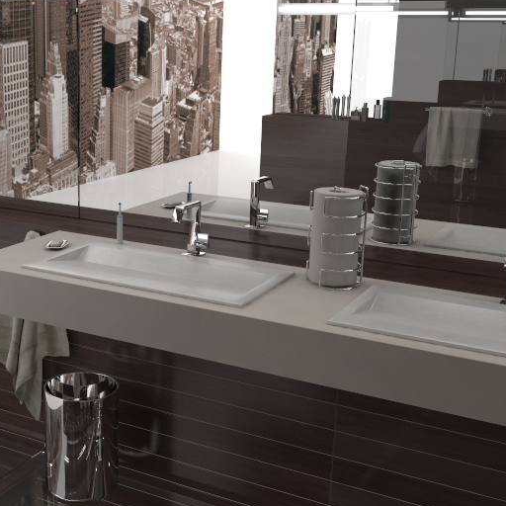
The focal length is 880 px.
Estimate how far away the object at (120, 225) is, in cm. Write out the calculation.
Opposite edges: (119, 203), (119, 244)
Real size ≈ 12.8 cm
Size in pixels = 244 - 203 = 41 px
Distance from the camera = focal length · real size / size in pixels = 880 · 12.8 / 41 = 274.7 cm
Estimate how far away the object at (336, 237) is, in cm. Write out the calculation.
Opposite edges: (340, 187), (332, 288)
Real size ≈ 26.9 cm
Size in pixels = √((340 - 332)² + (288 - 187)²) = 101 px
Distance from the camera = focal length · real size / size in pixels = 880 · 26.9 / 101 = 234.4 cm
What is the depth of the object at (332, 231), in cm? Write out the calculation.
Opposite edges: (340, 187), (331, 288)
Real size ≈ 26.9 cm
Size in pixels = √((340 - 331)² + (288 - 187)²) = 101 px
Distance from the camera = focal length · real size / size in pixels = 880 · 26.9 / 101 = 234.4 cm
